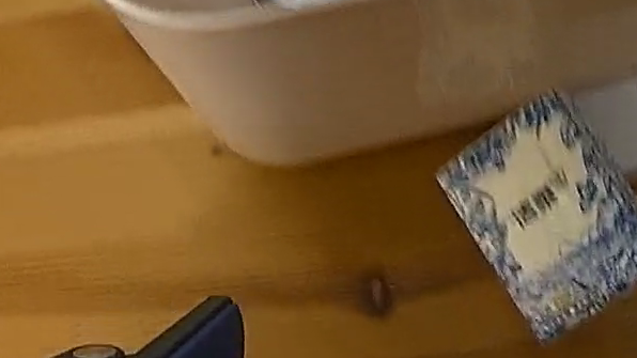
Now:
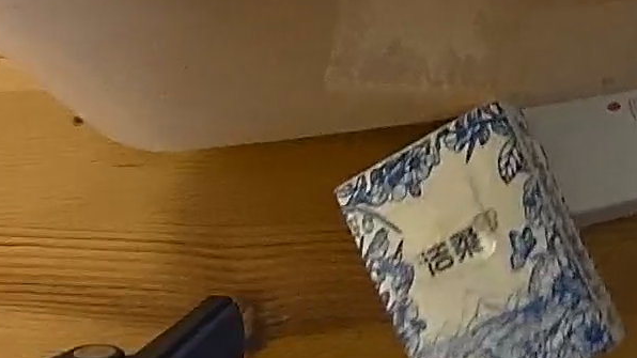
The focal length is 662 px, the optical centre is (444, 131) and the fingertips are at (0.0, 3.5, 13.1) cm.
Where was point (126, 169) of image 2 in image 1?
[262, 183]
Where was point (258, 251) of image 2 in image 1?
[379, 232]
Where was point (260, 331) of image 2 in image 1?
[387, 297]
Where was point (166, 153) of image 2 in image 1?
[298, 164]
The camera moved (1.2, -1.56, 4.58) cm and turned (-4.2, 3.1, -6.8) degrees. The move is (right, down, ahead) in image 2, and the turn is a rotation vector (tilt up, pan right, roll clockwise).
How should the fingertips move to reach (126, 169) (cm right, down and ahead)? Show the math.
Same point in image 1: (262, 183)
Lens distortion: too large to triangulate
Depth ≈ 15.3 cm
Right of the camera ≈ -8.0 cm
Down from the camera ≈ 0.9 cm
Offset = (right, down, depth) - fingertips = (-8.0, 0.9, 15.3) - (0.0, 3.5, 13.1) = (-8.0, -2.6, 2.2) cm
Between the fingers? no
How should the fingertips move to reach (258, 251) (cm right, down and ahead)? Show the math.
Same point in image 1: (379, 232)
Lens distortion: too large to triangulate
Depth ≈ 15.2 cm
Right of the camera ≈ -4.5 cm
Down from the camera ≈ 2.8 cm
Offset = (right, down, depth) - fingertips = (-4.5, 2.8, 15.2) - (0.0, 3.5, 13.1) = (-4.5, -0.7, 2.1) cm
Between the fingers? no
